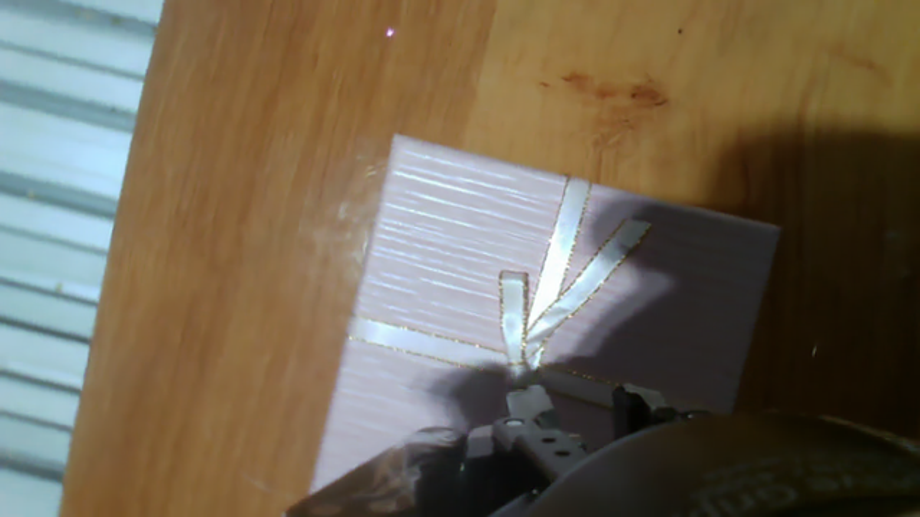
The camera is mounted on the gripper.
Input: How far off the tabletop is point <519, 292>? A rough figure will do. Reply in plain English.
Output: It's 0.08 metres up.
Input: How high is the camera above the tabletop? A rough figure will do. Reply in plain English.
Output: It's 0.32 metres up.
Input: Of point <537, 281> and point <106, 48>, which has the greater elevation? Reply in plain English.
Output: It's point <537, 281>.
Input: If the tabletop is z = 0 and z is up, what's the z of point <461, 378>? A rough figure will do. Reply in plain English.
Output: Its height is 0.08 metres.
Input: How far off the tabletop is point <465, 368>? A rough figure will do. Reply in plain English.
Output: It's 0.08 metres up.
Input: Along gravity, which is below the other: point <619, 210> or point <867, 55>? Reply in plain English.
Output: Point <867, 55> is lower.
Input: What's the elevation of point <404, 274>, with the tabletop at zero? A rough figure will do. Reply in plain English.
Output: It's 0.08 metres up.
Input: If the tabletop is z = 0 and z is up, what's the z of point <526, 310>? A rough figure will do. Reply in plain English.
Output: Its height is 0.08 metres.
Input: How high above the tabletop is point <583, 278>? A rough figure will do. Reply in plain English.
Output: It's 0.08 metres up.
